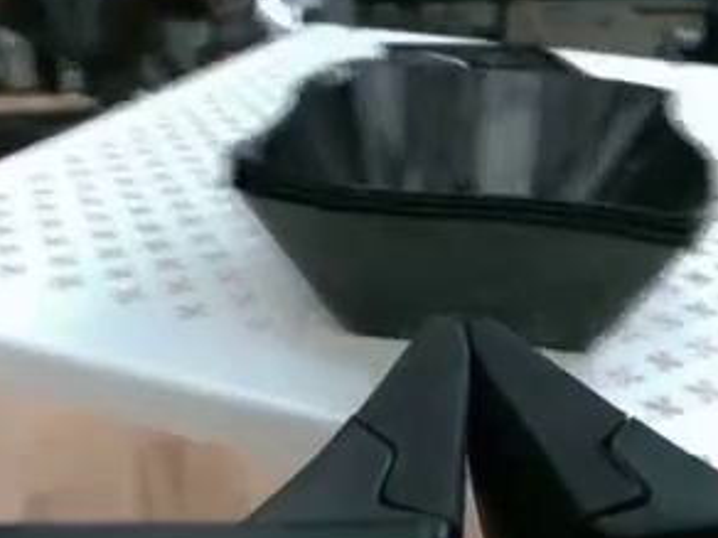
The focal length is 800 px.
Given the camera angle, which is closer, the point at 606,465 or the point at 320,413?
the point at 606,465

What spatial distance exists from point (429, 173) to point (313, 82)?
3.8 centimetres

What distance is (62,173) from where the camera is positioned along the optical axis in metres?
0.240

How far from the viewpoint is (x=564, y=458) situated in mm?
68

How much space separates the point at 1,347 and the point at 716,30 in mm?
3918

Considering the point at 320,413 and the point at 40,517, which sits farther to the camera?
the point at 40,517

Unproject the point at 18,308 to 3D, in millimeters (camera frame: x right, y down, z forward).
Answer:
(-72, 8, 174)

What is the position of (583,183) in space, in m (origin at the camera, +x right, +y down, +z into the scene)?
(0.056, -0.022, 0.195)

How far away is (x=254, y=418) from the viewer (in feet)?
0.489

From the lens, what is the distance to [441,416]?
76 millimetres

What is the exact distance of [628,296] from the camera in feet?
0.466

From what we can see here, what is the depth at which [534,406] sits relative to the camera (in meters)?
0.079

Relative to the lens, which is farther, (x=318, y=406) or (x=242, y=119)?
(x=242, y=119)

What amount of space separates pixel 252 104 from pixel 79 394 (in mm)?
167

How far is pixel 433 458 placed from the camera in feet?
0.224

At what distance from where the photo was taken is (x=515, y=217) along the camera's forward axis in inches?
5.16

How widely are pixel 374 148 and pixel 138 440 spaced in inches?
8.54
